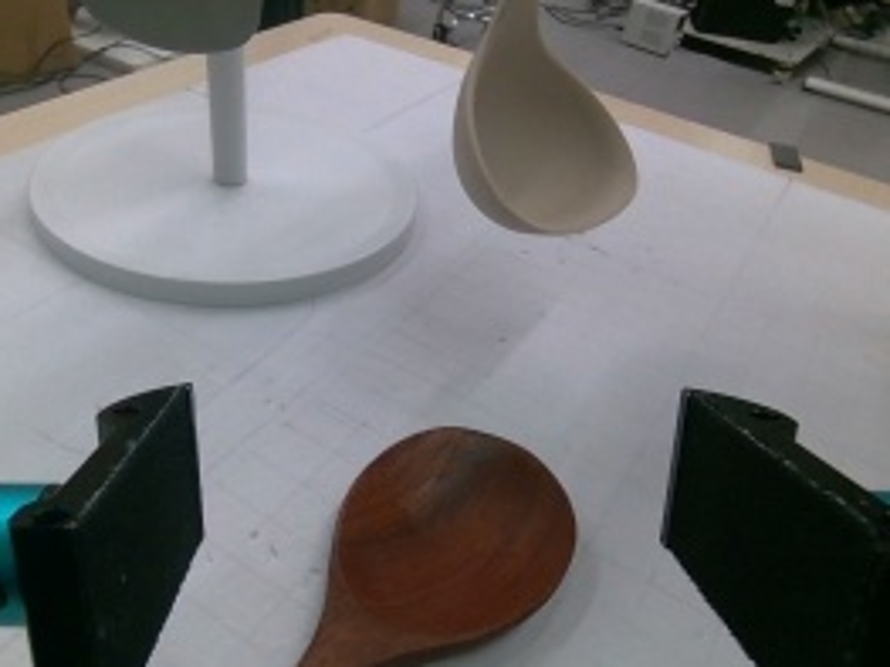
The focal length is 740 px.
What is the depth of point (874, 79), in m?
2.87
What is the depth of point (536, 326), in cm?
35.3
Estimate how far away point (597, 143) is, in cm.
30.9
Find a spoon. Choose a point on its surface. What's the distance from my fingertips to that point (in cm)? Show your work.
Where the fingertips would meet: pixel (425, 448), depth ~ 11.4 cm
Spoon: pixel (543, 157), depth ~ 30.5 cm
Forward = object depth - fingertip depth = 30.5 - 11.4 = 19.1 cm
Right of the fingertips ~ 6.6 cm
Down from the fingertips ~ -10.8 cm
Distance = sqrt(forward**2 + right**2 + down**2) = sqrt(19.1**2 + 6.6**2 + (-10.8)**2) = 22.9 cm
